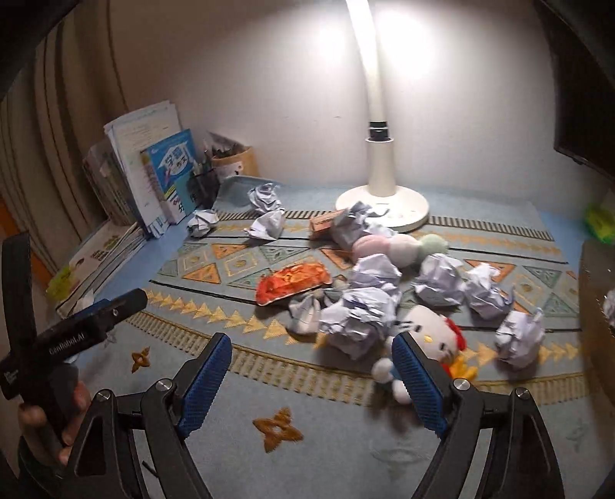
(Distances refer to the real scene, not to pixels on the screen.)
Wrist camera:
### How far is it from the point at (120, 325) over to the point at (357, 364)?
About 34.4 cm apart.

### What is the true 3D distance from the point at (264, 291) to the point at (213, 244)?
Around 19.7 cm, point to point.

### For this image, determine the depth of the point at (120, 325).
That's 27.3 cm.

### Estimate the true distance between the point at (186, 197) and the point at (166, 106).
They're about 25.3 cm apart.

